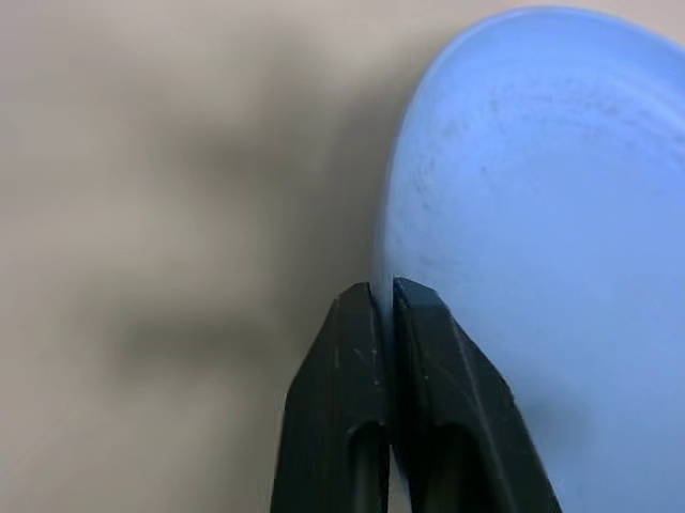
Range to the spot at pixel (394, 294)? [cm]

Roughly 9 cm

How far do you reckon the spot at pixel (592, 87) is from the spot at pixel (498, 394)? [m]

Roughly 0.14 m

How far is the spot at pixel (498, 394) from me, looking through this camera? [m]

Roughly 0.06 m

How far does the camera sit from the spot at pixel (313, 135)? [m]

Roughly 0.13 m

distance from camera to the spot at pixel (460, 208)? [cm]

Roughly 13 cm

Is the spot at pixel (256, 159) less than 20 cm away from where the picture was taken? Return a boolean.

True

